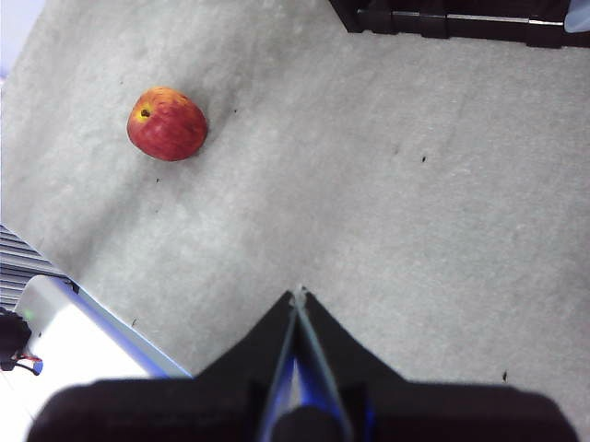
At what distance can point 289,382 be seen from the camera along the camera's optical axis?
109 mm

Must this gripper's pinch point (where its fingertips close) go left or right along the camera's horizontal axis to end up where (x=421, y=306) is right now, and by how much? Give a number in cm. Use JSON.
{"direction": "right", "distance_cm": 8.8}

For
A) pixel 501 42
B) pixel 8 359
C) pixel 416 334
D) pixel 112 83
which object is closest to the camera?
pixel 416 334

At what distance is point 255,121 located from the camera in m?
0.430

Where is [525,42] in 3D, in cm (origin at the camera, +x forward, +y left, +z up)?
(31.9, -17.0, 13.5)

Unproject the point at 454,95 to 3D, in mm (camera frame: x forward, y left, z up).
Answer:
(335, -122, 100)

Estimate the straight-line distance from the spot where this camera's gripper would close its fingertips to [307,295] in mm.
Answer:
10

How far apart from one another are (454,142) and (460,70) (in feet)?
0.206

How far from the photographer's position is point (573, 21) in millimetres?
260

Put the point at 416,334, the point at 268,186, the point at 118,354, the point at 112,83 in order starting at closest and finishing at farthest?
the point at 416,334
the point at 268,186
the point at 118,354
the point at 112,83

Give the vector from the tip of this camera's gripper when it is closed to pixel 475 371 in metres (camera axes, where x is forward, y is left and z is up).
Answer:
(0.145, -0.115, -0.076)

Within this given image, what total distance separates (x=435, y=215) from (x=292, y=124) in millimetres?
167

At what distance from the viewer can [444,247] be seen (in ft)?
1.011

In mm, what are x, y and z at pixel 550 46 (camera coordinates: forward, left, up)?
(307, -183, 128)

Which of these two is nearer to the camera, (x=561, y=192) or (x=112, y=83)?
(x=561, y=192)

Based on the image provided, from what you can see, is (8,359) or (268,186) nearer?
(268,186)

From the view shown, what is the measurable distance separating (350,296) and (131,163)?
332 millimetres

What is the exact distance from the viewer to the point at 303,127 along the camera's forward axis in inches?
15.67

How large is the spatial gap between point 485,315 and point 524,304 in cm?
2.5

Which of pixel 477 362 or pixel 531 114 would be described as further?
pixel 531 114

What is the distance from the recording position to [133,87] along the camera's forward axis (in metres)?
0.550

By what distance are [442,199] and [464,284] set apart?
66 mm

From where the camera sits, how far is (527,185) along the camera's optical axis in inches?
11.51

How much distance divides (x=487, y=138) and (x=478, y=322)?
0.446 feet

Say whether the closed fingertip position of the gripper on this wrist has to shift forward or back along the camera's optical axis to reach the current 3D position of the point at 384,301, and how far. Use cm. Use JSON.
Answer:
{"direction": "forward", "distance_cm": 18.5}

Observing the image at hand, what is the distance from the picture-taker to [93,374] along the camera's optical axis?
45.2 cm

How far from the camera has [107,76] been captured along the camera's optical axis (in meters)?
0.587
